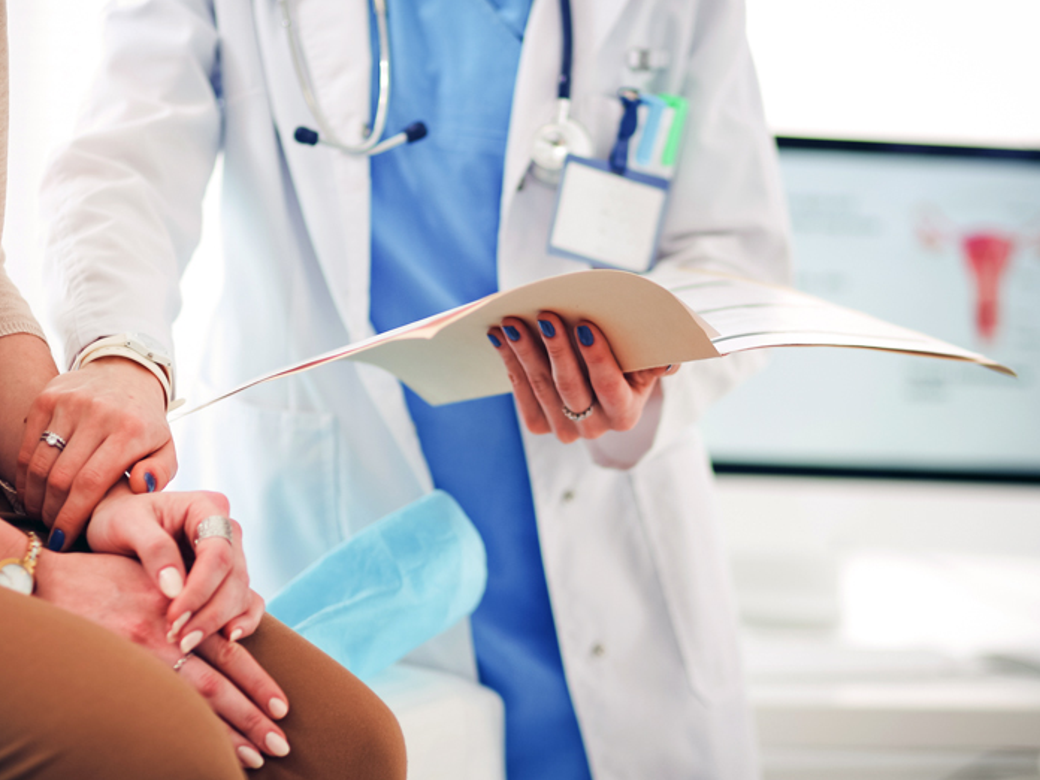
real length of the open booklet at (626,325) ... 0.40 metres
the computer monitor distance to camera ... 1.12 metres
